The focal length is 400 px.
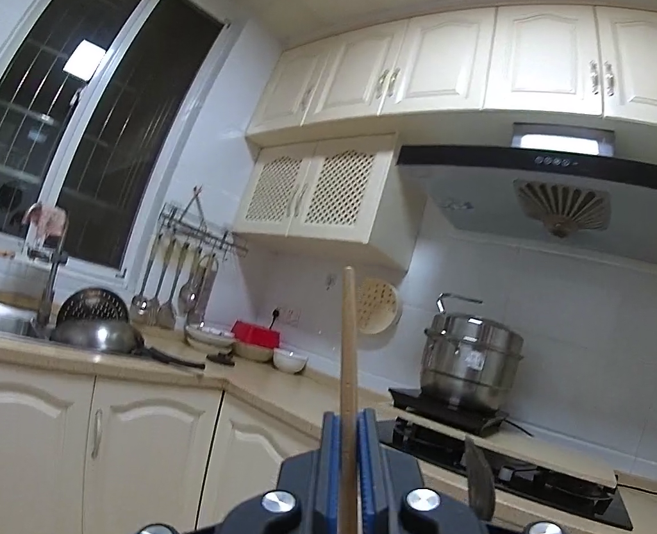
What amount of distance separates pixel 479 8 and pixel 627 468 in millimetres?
1683

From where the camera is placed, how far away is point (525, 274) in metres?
1.268

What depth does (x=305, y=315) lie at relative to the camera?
1.797 metres

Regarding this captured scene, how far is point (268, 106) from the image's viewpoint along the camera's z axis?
5.725 ft

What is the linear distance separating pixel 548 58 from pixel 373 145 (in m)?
0.714

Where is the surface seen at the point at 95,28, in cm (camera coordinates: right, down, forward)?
(-95.7, -103.1, 120.7)

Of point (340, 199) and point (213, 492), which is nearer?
point (213, 492)

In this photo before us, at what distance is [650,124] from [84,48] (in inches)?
76.53

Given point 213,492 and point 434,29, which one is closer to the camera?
point 213,492

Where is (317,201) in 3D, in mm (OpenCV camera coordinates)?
(-43, -253, 1515)

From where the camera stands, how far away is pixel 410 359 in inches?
56.47

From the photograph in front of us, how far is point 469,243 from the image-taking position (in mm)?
1431

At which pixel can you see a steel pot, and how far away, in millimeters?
(469, 359), 950 millimeters

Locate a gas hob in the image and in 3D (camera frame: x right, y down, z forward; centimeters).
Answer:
(533, 475), at (51.6, 50.7, 78.8)

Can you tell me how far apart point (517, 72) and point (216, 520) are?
5.591ft

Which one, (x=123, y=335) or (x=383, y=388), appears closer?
(x=123, y=335)

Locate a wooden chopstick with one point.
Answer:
(347,344)

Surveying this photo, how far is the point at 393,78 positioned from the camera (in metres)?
1.320

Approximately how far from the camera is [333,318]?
1.697 meters

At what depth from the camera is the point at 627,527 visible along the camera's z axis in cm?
49.1
